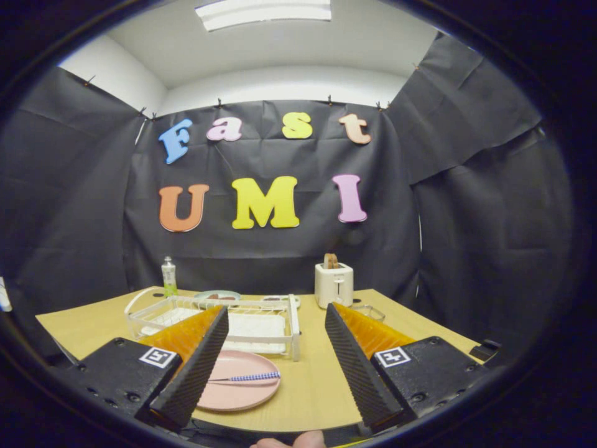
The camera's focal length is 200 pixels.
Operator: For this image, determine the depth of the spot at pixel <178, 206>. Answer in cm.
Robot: 98.0
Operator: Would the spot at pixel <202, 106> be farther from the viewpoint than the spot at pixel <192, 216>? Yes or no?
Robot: yes
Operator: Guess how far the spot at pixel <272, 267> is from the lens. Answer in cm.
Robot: 98.8
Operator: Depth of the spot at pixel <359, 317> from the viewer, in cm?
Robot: 11.0
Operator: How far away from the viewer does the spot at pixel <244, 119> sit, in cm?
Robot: 111.7
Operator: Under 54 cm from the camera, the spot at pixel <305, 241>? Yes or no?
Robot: no
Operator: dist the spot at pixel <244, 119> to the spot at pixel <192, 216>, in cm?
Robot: 79.0
